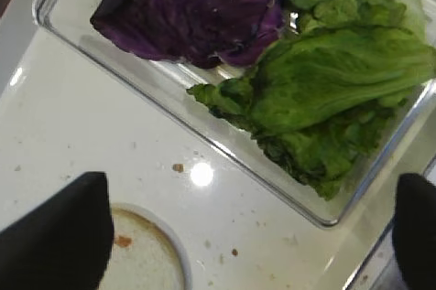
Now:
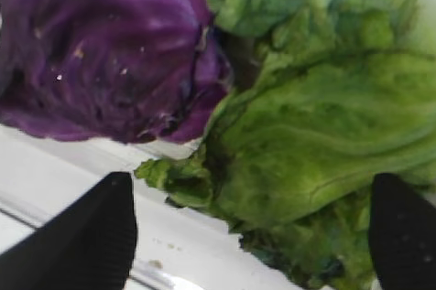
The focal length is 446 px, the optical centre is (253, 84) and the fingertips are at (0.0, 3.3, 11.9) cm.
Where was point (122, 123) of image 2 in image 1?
[204, 43]
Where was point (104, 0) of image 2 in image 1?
out of view
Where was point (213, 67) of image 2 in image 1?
[275, 19]
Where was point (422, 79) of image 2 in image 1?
[403, 43]
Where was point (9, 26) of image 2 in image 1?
out of view
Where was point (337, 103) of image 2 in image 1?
[349, 52]
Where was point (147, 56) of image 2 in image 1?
[233, 3]
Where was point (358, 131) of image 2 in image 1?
[360, 68]
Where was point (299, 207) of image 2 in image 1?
[309, 118]
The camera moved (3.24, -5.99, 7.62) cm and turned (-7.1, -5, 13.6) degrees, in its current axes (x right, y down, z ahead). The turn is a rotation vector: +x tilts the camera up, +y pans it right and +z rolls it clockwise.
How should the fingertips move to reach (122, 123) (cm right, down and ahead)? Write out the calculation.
Same point in image 1: (204, 43)
Lens distortion: small
Corrected for the turn = (204, 43) rotated by (7.1, 5, -13.6) degrees = (227, -4)
Shift in y = -4 − 123 = -127 px
Pixels from centre = -4 − 84 = -88 px
Depth = (focal length × move down − pixels from centre × move ahead) ÷ shift = (446 × (-5.99) − (-88) × 7.62) ÷ (-127) = (-2671.54 − (-670.56)) ÷ (-127) = -2000.98 ÷ (-127) = 15.8 cm
Right of the camera = (x − centre x) × depth ÷ focal length = (122 − 253) × 15.8 ÷ 446 = -4.6 cm
Down from the camera = (y − centre y) × depth ÷ focal length = (123 − 84) × 15.8 ÷ 446 = 1.4 cm
Offset = (right, down, depth) − fingertips = (-4.6, 1.4, 15.8) − (0.0, 3.3, 11.9) = (-4.6, -1.9, 3.9) cm
If I closed now, would that point be between the fingertips? no
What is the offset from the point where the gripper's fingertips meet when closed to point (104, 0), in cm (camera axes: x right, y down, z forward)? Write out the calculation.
Same point in image 1: out of view, so can't triangulate
Estimated depth ≈ 14.5 cm
Right of the camera = (x − centre x) × depth ÷ focal length = (104 − 253) × 14.5 ÷ 446 = -4.8 cm
Down from the camera = (y − centre y) × depth ÷ focal length = (0 − 84) × 14.5 ÷ 446 = -2.7 cm
Offset = (right, down, depth) − fingertips = (-4.8, -2.7, 14.5) − (0.0, 3.3, 11.9) = (-4.8, -6.0, 2.6) cm
If I closed now, would that point be between the fingertips? no
